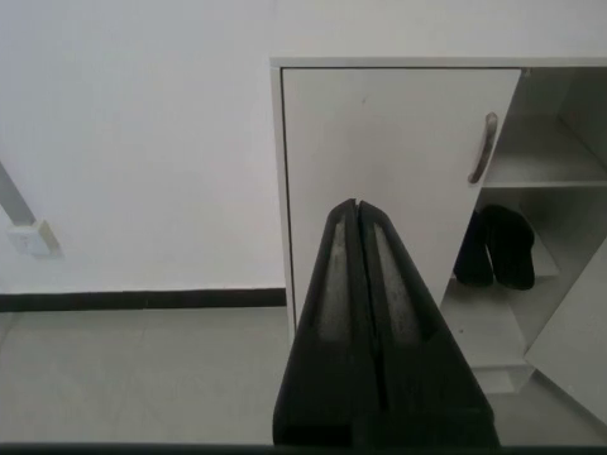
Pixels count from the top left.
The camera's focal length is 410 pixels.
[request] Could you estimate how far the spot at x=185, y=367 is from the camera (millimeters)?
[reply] 919 millimeters
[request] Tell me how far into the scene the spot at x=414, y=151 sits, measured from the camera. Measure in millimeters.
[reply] 430 millimeters
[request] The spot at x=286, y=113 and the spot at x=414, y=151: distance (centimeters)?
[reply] 14.0 centimeters
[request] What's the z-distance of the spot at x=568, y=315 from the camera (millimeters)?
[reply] 653 millimeters
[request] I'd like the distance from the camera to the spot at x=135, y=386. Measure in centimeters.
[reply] 89.3 centimeters
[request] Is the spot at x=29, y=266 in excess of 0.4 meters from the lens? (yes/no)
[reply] yes
